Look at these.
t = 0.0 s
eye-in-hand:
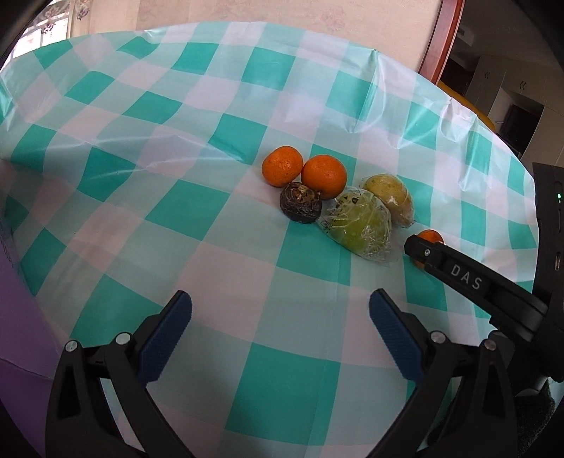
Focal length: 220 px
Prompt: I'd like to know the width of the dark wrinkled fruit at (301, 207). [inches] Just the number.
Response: 1.5

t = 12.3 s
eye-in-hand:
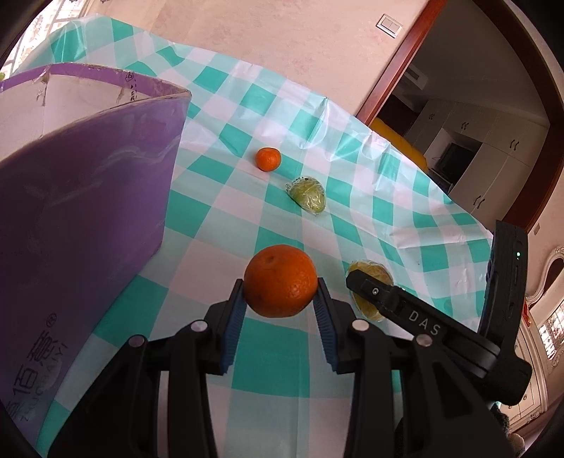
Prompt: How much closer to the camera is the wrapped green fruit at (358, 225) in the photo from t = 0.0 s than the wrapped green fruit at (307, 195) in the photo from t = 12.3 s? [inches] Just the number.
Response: 6.1

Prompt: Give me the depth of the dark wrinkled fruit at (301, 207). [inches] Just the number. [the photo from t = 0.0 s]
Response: 6.9

